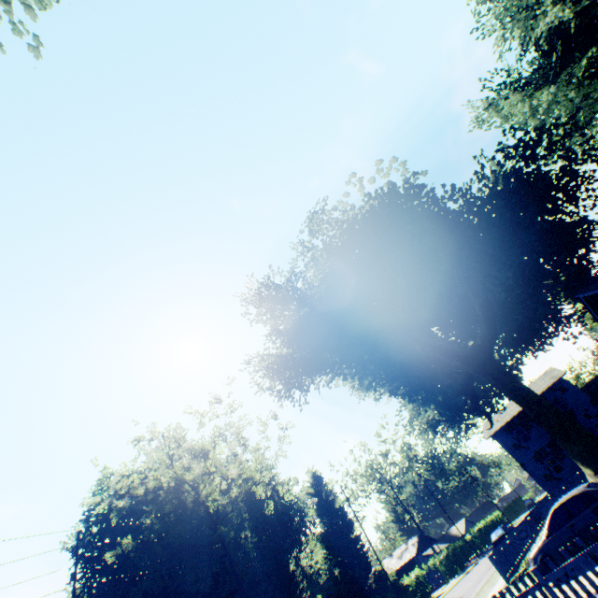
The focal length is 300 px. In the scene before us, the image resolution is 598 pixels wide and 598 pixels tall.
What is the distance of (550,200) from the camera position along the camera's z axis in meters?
21.6

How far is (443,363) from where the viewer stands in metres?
26.7

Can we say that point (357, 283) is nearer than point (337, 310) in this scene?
Yes

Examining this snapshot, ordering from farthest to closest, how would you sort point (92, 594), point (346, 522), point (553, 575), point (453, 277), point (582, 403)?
point (92, 594) > point (346, 522) > point (582, 403) > point (453, 277) > point (553, 575)

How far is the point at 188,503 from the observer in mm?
26234

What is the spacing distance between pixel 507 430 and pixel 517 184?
93.0 ft

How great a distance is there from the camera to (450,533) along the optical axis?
74125 millimetres

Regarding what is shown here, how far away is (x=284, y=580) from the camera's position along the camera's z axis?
5628 cm

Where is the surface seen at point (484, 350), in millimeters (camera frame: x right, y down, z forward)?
(14073, 3935, 22688)

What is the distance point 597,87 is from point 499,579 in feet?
130

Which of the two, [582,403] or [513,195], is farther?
[582,403]

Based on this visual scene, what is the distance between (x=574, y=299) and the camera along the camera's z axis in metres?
20.1

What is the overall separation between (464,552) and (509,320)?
57873mm

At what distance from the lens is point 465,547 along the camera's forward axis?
183 ft

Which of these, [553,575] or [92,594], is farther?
[92,594]

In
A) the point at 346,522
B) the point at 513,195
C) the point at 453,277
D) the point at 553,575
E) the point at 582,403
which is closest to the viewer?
the point at 553,575

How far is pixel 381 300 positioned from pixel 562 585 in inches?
586

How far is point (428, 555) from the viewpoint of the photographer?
2569 inches

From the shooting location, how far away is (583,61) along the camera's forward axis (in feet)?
86.4

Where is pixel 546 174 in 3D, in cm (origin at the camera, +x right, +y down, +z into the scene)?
(1611, -813, 1948)

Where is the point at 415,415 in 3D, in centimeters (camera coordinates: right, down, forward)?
(1120, 1120, 2880)

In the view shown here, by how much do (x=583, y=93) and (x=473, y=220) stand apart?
15.7m

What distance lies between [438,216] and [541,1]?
2340cm
